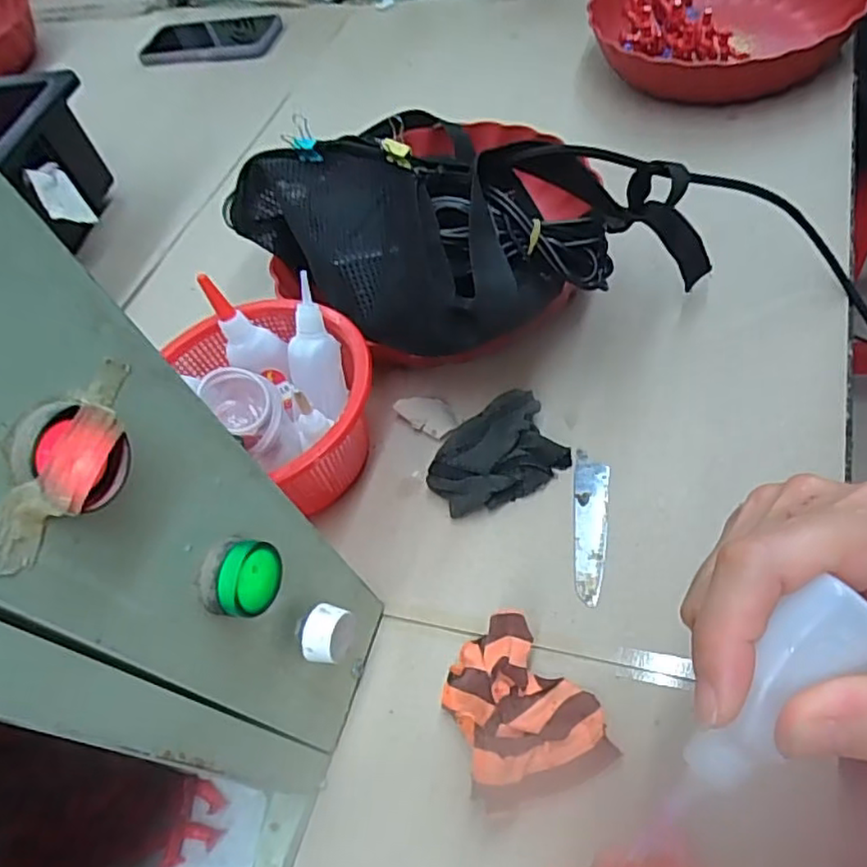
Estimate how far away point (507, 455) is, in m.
0.395
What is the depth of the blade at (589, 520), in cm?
38.9
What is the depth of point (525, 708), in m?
0.313
